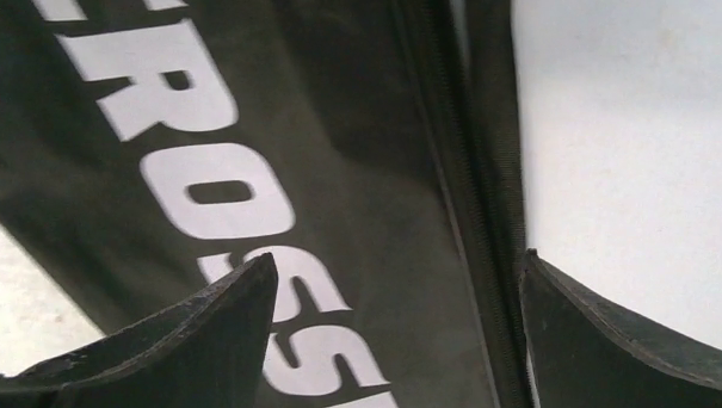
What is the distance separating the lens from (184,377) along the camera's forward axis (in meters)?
0.090

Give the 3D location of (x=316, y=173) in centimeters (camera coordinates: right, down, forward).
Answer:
(-1.7, -1.2, 20.7)

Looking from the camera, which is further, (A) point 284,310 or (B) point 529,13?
(A) point 284,310

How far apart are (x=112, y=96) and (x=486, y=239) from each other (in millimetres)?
155

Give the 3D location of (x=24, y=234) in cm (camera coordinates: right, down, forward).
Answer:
(-13.8, 1.3, 22.2)

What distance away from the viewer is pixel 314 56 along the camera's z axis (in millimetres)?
191

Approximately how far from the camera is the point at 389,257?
0.216 m

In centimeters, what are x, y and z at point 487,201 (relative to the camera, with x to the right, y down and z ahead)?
(5.1, -0.1, 20.3)

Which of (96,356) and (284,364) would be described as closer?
(96,356)

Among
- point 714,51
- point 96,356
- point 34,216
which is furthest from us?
point 34,216

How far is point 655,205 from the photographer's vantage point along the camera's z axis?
0.672ft

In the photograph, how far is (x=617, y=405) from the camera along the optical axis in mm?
81

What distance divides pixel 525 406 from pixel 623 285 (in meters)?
0.073

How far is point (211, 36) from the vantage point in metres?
0.191

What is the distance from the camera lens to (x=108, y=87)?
201 millimetres

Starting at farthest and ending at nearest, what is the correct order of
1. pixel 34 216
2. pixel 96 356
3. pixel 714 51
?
pixel 34 216, pixel 714 51, pixel 96 356

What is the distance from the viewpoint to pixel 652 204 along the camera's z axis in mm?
205

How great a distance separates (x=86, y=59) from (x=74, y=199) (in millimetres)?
56

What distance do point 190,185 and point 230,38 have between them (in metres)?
0.061

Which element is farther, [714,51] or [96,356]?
[714,51]

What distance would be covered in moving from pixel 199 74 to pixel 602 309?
0.161m

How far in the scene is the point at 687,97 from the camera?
0.189 metres

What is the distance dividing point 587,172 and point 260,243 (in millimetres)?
138
